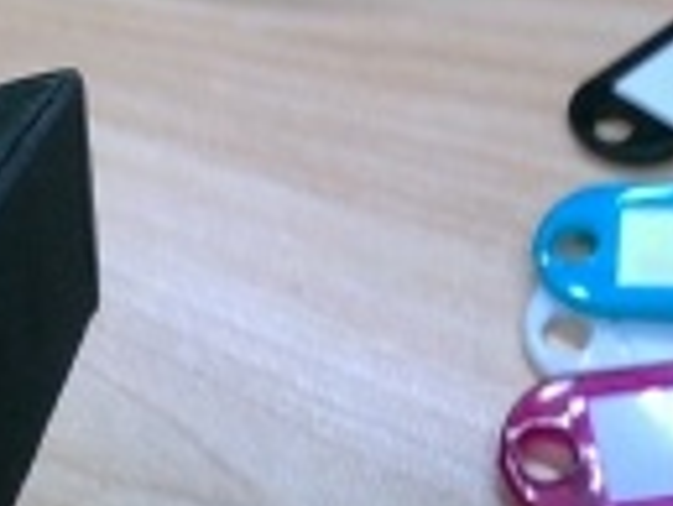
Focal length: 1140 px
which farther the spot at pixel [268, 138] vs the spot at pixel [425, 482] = the spot at pixel [268, 138]
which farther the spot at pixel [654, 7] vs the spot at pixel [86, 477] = the spot at pixel [654, 7]
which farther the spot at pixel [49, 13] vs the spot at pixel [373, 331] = the spot at pixel [49, 13]
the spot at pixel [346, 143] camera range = 18.7 cm
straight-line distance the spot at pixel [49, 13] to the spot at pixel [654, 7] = 11.3 cm
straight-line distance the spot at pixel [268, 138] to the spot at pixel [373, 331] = 4.1 cm
